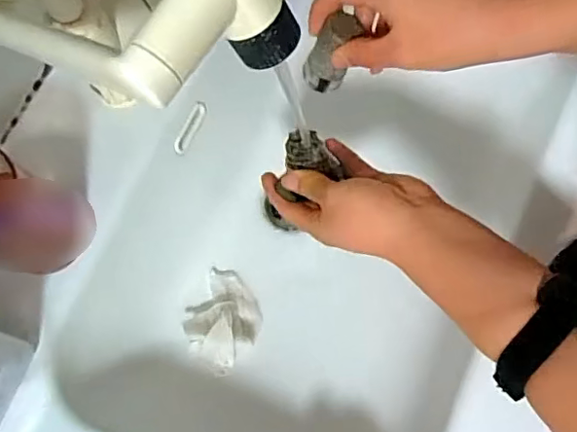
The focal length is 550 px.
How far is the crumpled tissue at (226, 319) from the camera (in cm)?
54.0
